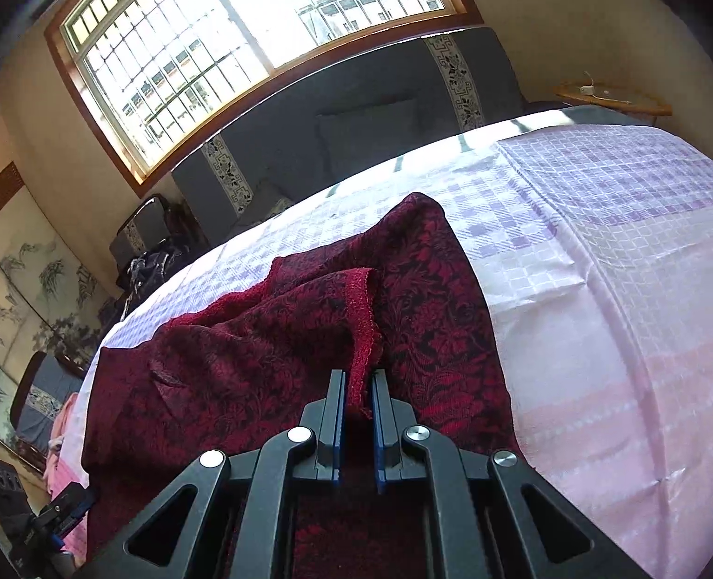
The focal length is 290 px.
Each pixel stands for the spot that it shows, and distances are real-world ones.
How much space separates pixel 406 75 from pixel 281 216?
84.9 centimetres

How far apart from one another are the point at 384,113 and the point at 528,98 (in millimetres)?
639

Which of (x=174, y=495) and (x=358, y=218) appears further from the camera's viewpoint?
(x=358, y=218)

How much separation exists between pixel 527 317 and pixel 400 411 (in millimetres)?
97

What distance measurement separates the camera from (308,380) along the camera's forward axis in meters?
0.13

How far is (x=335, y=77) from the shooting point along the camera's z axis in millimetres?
858

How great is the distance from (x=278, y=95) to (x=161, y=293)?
2.856 ft

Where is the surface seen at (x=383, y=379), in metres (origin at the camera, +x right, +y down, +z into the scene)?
(0.010, 0.034, 0.105)

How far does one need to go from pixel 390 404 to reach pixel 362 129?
3.285 feet

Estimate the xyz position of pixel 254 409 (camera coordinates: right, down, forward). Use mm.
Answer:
(-51, 59, 129)

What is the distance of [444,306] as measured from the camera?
0.424 feet

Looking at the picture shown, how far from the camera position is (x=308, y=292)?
0.15m

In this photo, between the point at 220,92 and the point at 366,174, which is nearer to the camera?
the point at 366,174

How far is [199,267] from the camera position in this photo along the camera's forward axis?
448 millimetres

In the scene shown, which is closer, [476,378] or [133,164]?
[476,378]

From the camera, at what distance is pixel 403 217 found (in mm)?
170

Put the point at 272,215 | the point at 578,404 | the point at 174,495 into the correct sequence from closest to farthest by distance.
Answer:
the point at 174,495 < the point at 578,404 < the point at 272,215

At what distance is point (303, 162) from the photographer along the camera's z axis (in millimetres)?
1047

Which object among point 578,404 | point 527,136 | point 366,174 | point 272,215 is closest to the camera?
point 578,404

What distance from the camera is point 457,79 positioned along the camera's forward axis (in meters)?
0.81

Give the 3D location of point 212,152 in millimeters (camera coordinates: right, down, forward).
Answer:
(-616, -602, 1036)

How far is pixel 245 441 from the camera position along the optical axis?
0.12 meters

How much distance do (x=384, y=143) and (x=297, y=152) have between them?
0.35 meters
